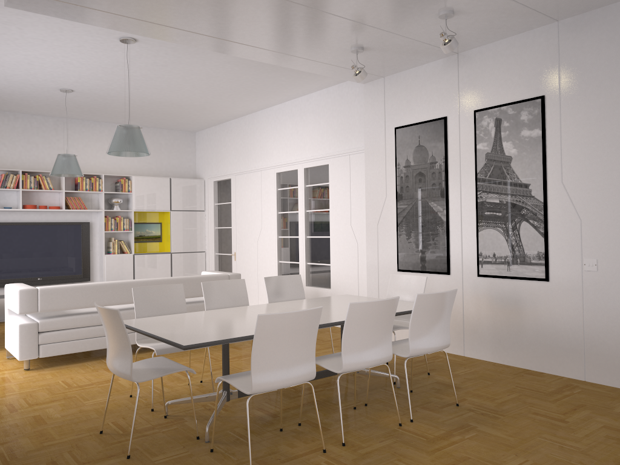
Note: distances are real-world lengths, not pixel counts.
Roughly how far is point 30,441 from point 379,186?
15.3ft

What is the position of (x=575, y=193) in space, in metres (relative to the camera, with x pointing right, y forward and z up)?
(2.43, 4.91, 0.25)

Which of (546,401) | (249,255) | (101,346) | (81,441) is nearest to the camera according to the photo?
(81,441)

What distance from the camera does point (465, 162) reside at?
19.2 feet

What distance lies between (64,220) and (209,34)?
5816mm

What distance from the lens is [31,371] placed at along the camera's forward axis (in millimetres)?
5503

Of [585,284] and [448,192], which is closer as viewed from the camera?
[585,284]

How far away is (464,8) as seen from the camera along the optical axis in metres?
4.71

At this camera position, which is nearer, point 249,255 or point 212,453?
point 212,453

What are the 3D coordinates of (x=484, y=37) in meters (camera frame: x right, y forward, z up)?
(1.77, 5.44, 1.86)

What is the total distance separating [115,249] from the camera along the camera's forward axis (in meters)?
9.90

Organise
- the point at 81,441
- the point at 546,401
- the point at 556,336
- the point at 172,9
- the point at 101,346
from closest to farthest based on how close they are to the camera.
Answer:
the point at 81,441 < the point at 546,401 < the point at 172,9 < the point at 556,336 < the point at 101,346

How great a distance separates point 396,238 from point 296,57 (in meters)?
2.46

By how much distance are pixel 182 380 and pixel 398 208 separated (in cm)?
321

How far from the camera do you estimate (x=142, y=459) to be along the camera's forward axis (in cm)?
332

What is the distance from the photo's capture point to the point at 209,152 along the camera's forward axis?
10.8 meters

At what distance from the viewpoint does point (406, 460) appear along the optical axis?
3.24m

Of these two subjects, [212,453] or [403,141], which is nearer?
[212,453]

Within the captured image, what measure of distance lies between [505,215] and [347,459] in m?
3.17

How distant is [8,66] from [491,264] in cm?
622

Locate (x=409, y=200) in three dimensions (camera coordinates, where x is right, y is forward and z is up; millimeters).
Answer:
(1196, 6447, 247)

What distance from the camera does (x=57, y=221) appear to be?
374 inches

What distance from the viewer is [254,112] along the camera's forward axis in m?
9.49
